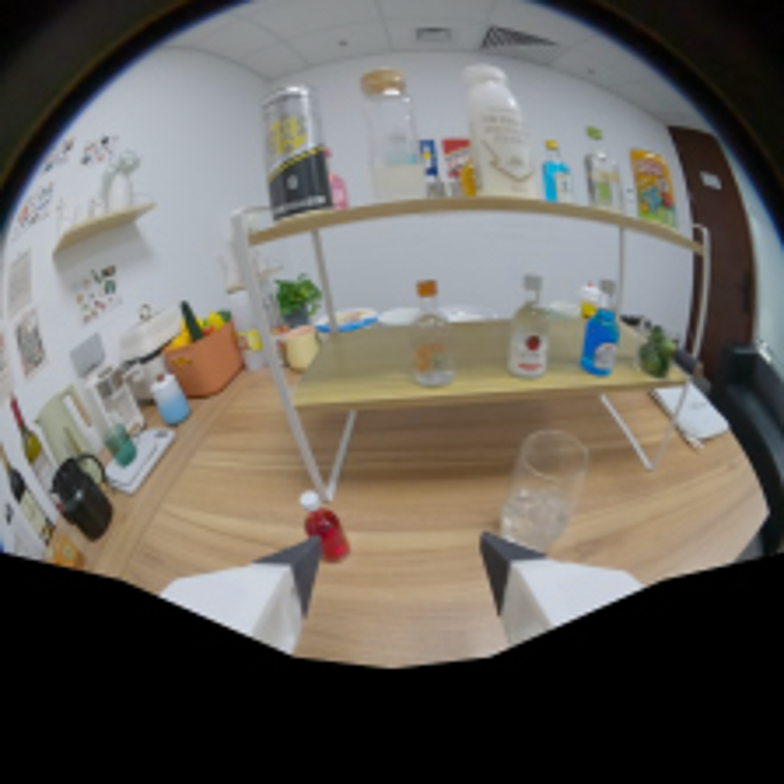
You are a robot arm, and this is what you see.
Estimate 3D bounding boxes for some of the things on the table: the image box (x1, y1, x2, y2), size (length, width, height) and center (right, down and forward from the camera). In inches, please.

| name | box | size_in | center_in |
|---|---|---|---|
| small red bottle | [301, 490, 350, 564] | [1.3, 1.1, 3.8] | [-2.6, 5.6, 11.2] |

